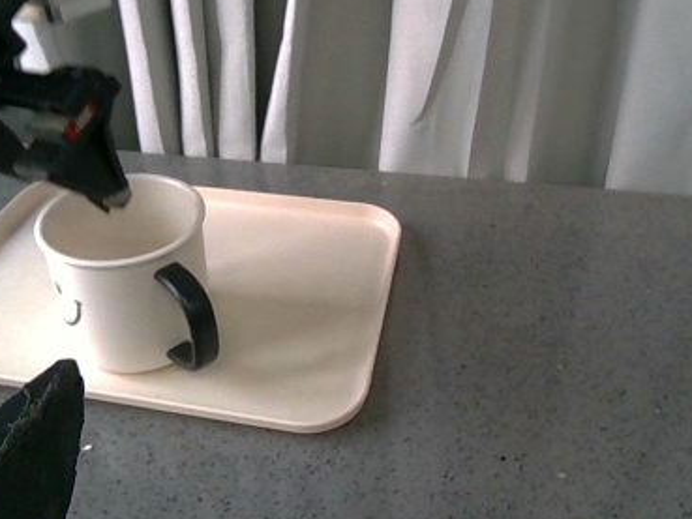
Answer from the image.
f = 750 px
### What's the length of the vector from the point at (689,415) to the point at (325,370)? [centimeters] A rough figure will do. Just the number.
21

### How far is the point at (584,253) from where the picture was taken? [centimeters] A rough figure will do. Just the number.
55

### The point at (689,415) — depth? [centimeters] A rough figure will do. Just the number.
43

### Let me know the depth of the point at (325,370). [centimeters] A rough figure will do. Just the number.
45

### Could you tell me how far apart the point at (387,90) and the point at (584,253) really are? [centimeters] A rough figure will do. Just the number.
20

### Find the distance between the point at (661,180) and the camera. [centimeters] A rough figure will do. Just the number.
61

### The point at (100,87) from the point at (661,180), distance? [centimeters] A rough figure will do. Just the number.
45

